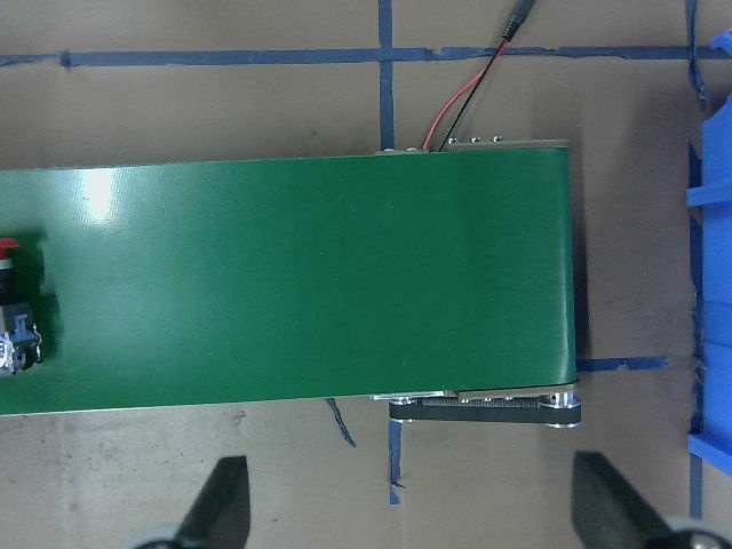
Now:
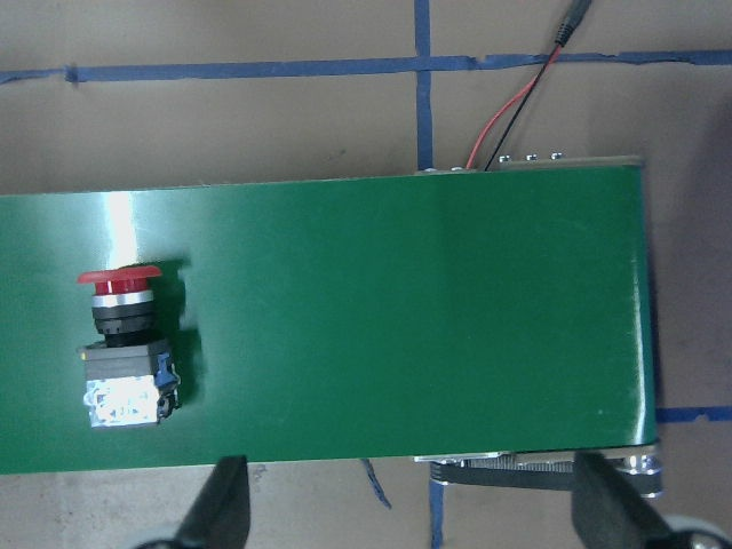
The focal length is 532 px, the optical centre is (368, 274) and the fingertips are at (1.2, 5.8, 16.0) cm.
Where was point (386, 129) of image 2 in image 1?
[352, 113]
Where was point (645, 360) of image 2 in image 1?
[568, 315]
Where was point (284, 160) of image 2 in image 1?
[260, 140]
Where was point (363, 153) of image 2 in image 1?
[331, 134]
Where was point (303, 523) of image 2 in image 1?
[278, 461]
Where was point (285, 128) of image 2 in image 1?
[261, 111]
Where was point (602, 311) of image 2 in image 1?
[532, 274]
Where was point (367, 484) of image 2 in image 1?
[335, 426]
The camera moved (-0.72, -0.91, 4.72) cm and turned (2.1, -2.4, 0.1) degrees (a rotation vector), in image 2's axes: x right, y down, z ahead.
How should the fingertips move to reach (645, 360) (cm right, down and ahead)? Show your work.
Same point in image 1: (568, 315)
Lens distortion: small
Without the rotation = (568, 315) rotated by (-2.1, 2.4, -0.1) degrees = (595, 335)
Disparity in x = 595 - 645 = -50 px
Pixels from centre = 595 - 368 = 227 px
Depth = (focal length * move right - pixels from centre * move ahead) / disparity = (532 * (-0.72) - 227 * 4.72) / (-50) = (-383.04 - 1071.44) / (-50) = -1454.48 / (-50) = 29.1 cm
Right of the camera = (x - centre x) * depth / focal length = (645 - 368) * 29.1 / 532 = 15.2 cm
Down from the camera = (y - centre y) * depth / focal length = (360 - 274) * 29.1 / 532 = 4.7 cm
From the fingertips = (right, down, depth) - fingertips = (15.2, 4.7, 29.1) - (1.2, 5.8, 16.0) = (14.0, -1.1, 13.1) cm
Would closing now pinch that exact spot? no
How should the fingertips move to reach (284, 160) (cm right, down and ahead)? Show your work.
Same point in image 1: (260, 140)
Lens distortion: small
Without the rotation = (260, 140) rotated by (-2.1, 2.4, -0.1) degrees = (284, 162)
Disparity in y = 162 - 160 = 2 px, too small to triangulate
Depth by eye ~ 35.6 cm
Right of the camera = (x - centre x) * depth / focal length = (284 - 368) * 35.6 / 532 = -5.6 cm
Down from the camera = (y - centre y) * depth / focal length = (160 - 274) * 35.6 / 532 = -7.6 cm
From the fingertips = (right, down, depth) - fingertips = (-5.6, -7.6, 35.6) - (1.2, 5.8, 16.0) = (-6.8, -13.4, 19.6) cm
Would closing now pinch that exact spot? no
